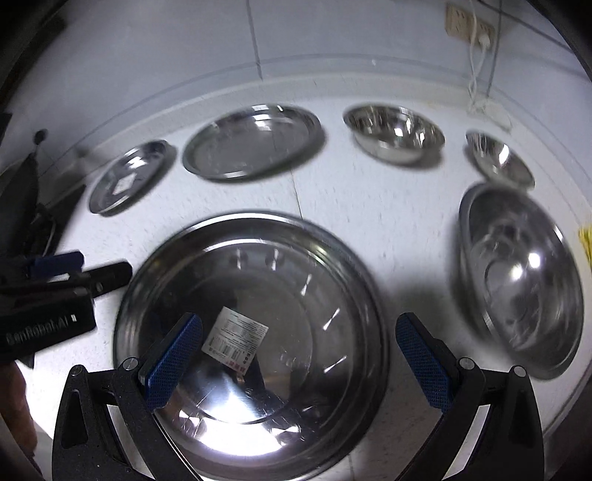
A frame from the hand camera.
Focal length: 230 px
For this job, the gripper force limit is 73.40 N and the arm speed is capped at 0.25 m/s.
1. The spot at 177,95 vs the spot at 389,164: how much deeper into the scene is the first in cm?
~4.4 cm.
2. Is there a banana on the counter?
No, there isn't.
3. Guess how far the spot at 481,341 is from the lens. In cm, please.
~13.7 cm.
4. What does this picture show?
Shiny metal plates and bowls of different sizes are laid out on a white counter, with a black gripper reaching in from the bottom of the view.
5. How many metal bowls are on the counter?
There are three metal bowls.
6. How far away from the viewer does the medium plate at pixel 251,140 sit in cm?
~31.5 cm.
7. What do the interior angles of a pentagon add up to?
The interior angles of a pentagon add up to 540 degrees.
8. How far away does the spot at 308,58 sit from the point where this was shot in cm?
~30.8 cm.
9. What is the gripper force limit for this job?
73.40 N
